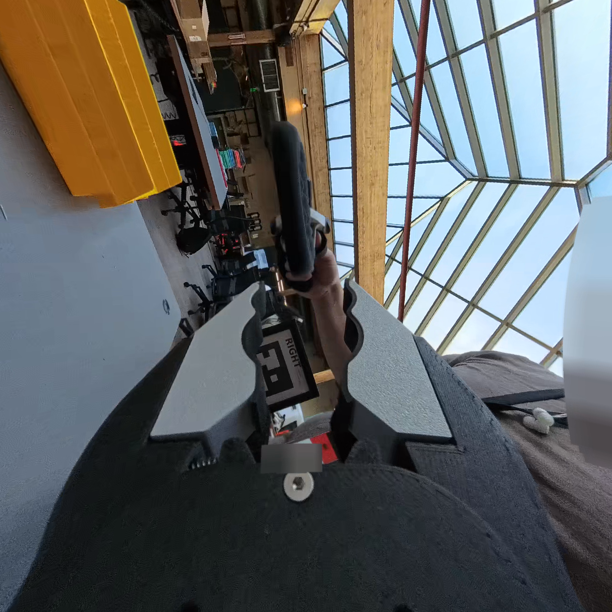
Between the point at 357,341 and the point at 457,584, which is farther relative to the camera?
the point at 357,341

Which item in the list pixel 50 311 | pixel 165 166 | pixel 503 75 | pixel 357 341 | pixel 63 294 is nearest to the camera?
pixel 357 341

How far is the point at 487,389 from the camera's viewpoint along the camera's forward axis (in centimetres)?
34.5

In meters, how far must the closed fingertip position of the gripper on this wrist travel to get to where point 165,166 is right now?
0.500

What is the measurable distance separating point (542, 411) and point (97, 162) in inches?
23.09

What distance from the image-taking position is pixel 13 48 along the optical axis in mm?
257

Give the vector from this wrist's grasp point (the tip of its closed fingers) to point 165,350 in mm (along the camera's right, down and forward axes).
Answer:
(-277, 102, 355)

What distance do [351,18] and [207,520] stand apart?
5005mm

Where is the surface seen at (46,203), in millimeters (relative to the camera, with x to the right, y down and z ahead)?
(-284, -112, 281)

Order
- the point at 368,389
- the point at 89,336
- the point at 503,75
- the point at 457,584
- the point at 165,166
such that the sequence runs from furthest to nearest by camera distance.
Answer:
the point at 503,75 > the point at 165,166 > the point at 89,336 > the point at 368,389 > the point at 457,584

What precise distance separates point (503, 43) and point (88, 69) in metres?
5.934

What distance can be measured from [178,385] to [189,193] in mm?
4918

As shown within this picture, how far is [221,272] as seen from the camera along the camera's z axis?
187.86 inches

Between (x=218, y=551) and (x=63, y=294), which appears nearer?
(x=218, y=551)

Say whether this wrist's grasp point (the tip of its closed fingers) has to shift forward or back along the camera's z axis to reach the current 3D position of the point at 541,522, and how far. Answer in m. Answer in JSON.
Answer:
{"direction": "back", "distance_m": 0.105}

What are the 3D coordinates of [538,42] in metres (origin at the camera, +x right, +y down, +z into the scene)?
(3.045, -3.449, 3.358)

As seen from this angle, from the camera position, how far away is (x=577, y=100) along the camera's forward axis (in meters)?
3.517

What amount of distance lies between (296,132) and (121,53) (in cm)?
46.2

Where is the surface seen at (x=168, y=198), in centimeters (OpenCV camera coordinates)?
(-191.0, -149.5, 355.7)

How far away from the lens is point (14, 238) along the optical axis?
234 mm

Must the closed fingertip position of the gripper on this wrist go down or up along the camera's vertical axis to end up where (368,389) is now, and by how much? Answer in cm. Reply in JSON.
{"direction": "down", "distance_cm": 3.8}

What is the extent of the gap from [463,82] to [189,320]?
6.241 m

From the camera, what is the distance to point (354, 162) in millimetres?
4149

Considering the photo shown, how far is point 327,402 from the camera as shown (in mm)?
3976

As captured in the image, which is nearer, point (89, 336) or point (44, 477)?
point (44, 477)

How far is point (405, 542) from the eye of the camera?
43 millimetres

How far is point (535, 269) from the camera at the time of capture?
4486 millimetres
